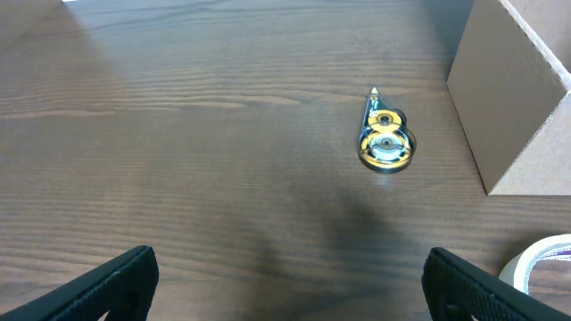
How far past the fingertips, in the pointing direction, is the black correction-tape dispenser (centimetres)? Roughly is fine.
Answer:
~16 cm
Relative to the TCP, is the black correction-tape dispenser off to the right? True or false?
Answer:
True
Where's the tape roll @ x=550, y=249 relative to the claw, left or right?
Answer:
Right
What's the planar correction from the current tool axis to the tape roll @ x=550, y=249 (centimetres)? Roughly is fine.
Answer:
Right 15 cm / down 5 cm
